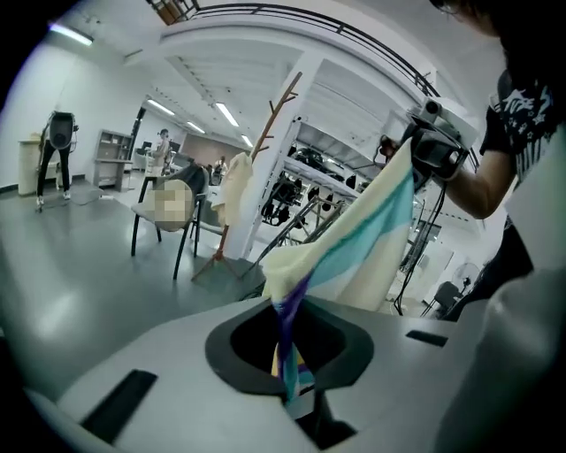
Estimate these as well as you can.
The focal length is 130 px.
How far from the camera would you say the spot at column 168, row 305 is in m? No need to be exact.
Answer:
Approximately 0.6 m.
what is distance between the spot at column 184, row 253 and the spot at column 384, row 127
[m] No need to be exact.
Answer:
3.5 m
Which one is closer to the lens, the spot at column 361, row 190 or the spot at column 246, row 214, in this image?
Answer:
The spot at column 246, row 214 is the nearer one.
is the spot at column 328, row 148 closer than 0.7 m to the camera
Answer:
no
How far do you reckon the spot at column 182, row 262 is from the spot at column 168, row 305 in m? No need to be exact.
Answer:
~0.5 m
Say the depth of the spot at column 182, row 262. [m] No need to be exact.
Answer:
1.0 m or so.
What is the distance between the camera and the spot at column 384, row 127 in m? No need to be exact.
Answer:
Approximately 1.7 m.
